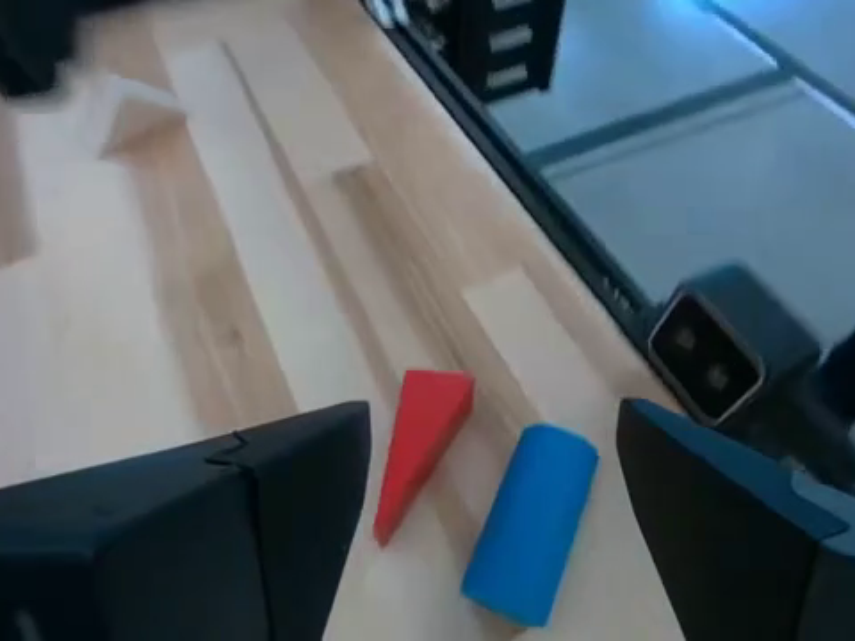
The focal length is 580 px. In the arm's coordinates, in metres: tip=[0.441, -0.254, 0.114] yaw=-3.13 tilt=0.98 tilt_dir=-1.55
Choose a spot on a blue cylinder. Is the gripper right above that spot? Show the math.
Blue cylinder: pixel (529, 522)
Spot straight below the gripper: (474, 559)
Error right in the picture: about 0.017 m
Error up in the picture: about 0.010 m
Picture right, in the arm's axes = (cos(yaw), sin(yaw)) = (cos(-3.13), sin(-3.13)) = (-1.000, -0.012)
Picture up, in the arm's axes = (-sin(yaw), cos(yaw)) = (0.012, -1.000)
Move = error right * picture right + error up * picture up = 0.017 * (-1.000, -0.012) + 0.010 * (0.012, -1.000) = (-0.017, -0.010) m
New position = tip + move = (0.441, -0.254) + (-0.017, -0.010) = (0.424, -0.264) m
Length of the move = sqrt((-0.017)^2 + (-0.010)^2) = 0.01972 m
Lined up (within 0.02 m)? 0.01972 < 0.02, so yes
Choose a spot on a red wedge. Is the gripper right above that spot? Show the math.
Red wedge: pixel (419, 444)
Spot straight below the gripper: (474, 559)
Error right in the picture: about -0.019 m
Error up in the picture: about 0.036 m
Picture right, in the arm's axes = (cos(yaw), sin(yaw)) = (cos(-3.13), sin(-3.13)) = (-1.000, -0.012)
Picture up, in the arm's axes = (-sin(yaw), cos(yaw)) = (0.012, -1.000)
Move = error right * picture right + error up * picture up = -0.019 * (-1.000, -0.012) + 0.036 * (0.012, -1.000) = (0.019, -0.036) m
New position = tip + move = (0.441, -0.254) + (0.019, -0.036) = (0.460, -0.290) m
Length of the move = sqrt(0.019^2 + (-0.036)^2) = 0.041 m
Lined up (within 0.02 m)? 0.041 >= 0.02, so no
